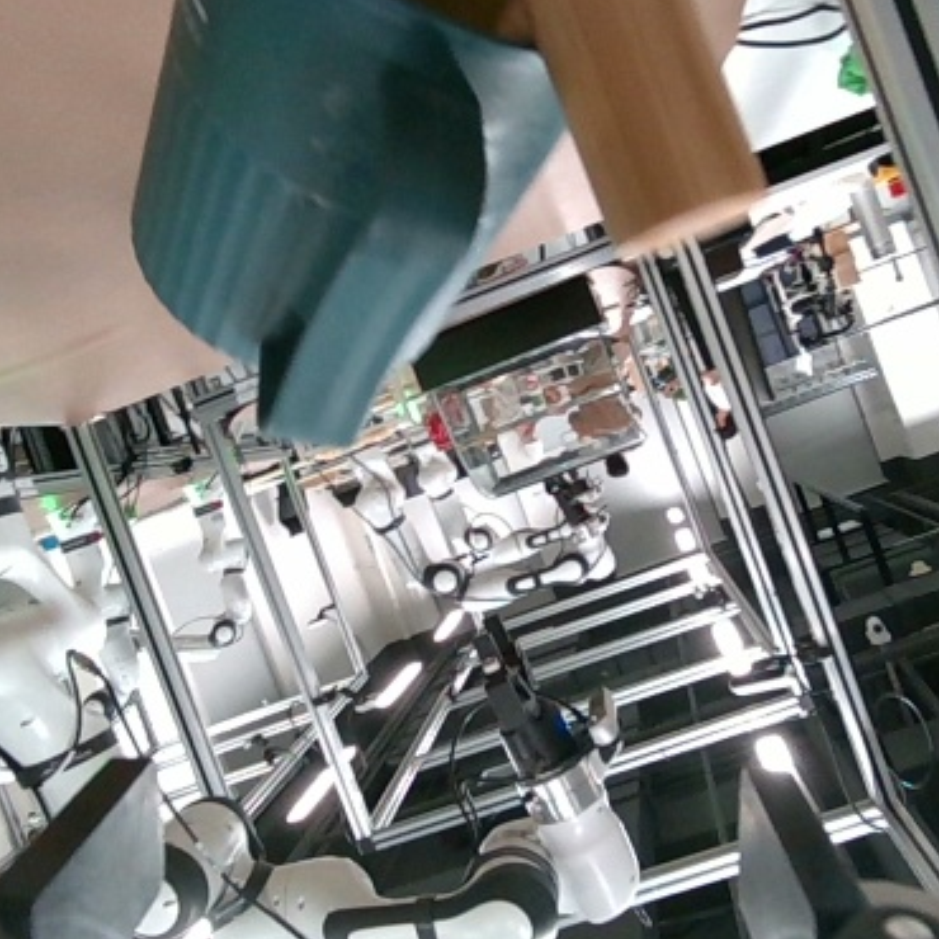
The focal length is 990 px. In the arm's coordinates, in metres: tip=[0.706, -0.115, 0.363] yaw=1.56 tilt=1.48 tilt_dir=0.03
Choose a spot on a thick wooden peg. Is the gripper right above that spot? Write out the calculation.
Thick wooden peg: pixel (612, 44)
Going straight down, the gripper lands at: (201, 178)
Gap right in the picture ~ 0.066 m
Gap up in the picture ~ 0.029 m
Picture right, in the arm's axes = (cos(yaw), sin(yaw)) = (cos(1.56), sin(1.56)) = (0.011, 1.000)
Picture up, in the arm's axes = (-sin(yaw), cos(yaw)) = (-1.000, 0.011)
Move = gap right * picture right + gap up * picture up = 0.066 * (0.011, 1.000) + 0.029 * (-1.000, 0.011) = (-0.028, 0.066) m
New position = tip + move = (0.706, -0.115) + (-0.028, 0.066) = (0.678, -0.049) m
Distance to move = sqrt((-0.028)**2 + 0.066**2) = 0.072 m
Lined up (within 0.02 m)? 0.072 >= 0.02, so no
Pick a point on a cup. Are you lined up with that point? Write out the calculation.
Cup: pixel (331, 133)
Going straight down, the gripper lands at: (201, 178)
Gap right in the picture ~ 0.024 m
Gap up in the picture ~ 0.012 m
Picture right, in the arm's axes = (cos(yaw), sin(yaw)) = (cos(1.56), sin(1.56)) = (0.011, 1.000)
Picture up, in the arm's axes = (-sin(yaw), cos(yaw)) = (-1.000, 0.011)
Move = gap right * picture right + gap up * picture up = 0.024 * (0.011, 1.000) + 0.012 * (-1.000, 0.011) = (-0.012, 0.024) m
New position = tip + move = (0.706, -0.115) + (-0.012, 0.024) = (0.694, -0.091) m
Distance to move = sqrt((-0.012)**2 + 0.024**2) = 0.027 m
Lined up (within 0.02 m)? 0.027 >= 0.02, so no
